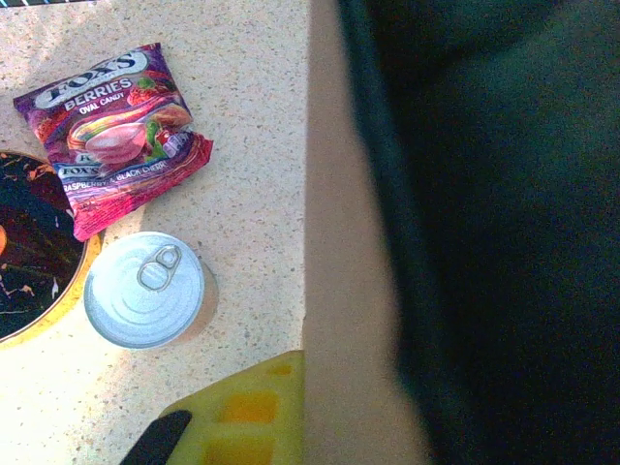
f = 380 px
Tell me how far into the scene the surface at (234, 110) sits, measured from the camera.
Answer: about 35.0 centimeters
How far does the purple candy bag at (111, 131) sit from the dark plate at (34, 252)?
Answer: about 10.8 centimeters
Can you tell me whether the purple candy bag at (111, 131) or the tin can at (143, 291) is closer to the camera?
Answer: the tin can
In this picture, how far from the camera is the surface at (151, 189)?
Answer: about 29.0 centimeters
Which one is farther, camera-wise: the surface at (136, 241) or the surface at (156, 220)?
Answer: the surface at (156, 220)
